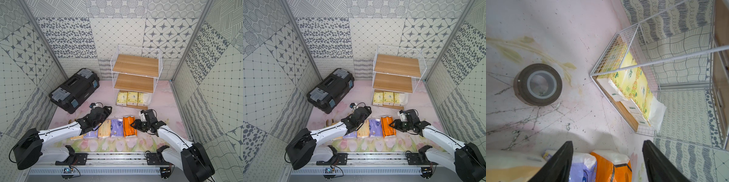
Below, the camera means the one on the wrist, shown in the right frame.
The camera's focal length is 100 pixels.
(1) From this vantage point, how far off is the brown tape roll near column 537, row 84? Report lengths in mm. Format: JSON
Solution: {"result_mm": 157}
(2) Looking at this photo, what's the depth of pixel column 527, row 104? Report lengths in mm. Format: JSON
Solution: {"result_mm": 149}
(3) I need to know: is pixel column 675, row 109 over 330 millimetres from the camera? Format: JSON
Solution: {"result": true}
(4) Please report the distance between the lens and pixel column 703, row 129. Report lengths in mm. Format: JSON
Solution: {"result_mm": 562}
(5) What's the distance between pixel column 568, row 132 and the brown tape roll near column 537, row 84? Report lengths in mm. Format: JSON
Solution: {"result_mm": 101}
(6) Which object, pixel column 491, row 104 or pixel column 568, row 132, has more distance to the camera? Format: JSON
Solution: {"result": "pixel column 568, row 132"}
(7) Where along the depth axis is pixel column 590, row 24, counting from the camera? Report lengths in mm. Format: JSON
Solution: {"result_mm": 256}
